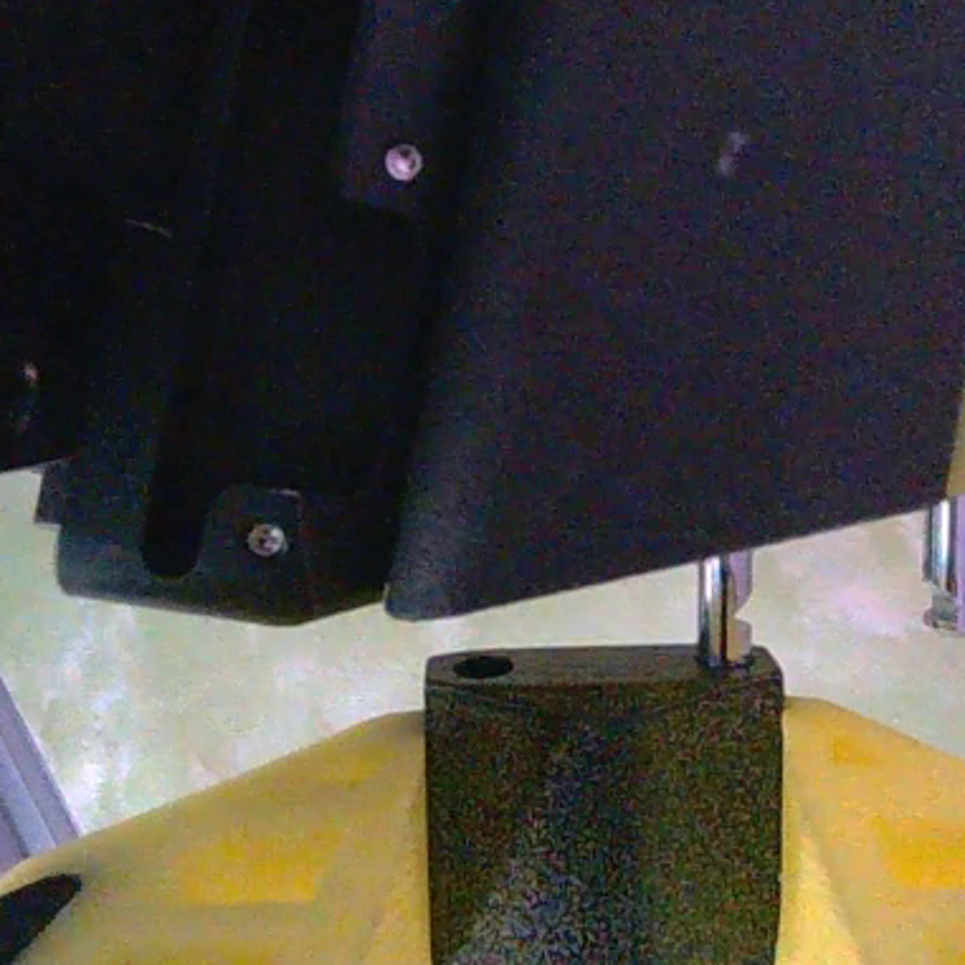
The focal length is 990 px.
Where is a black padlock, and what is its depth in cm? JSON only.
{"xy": [604, 826], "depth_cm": 7.6}
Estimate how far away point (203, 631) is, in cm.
24.3
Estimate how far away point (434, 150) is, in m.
0.063
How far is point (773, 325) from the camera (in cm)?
6.2
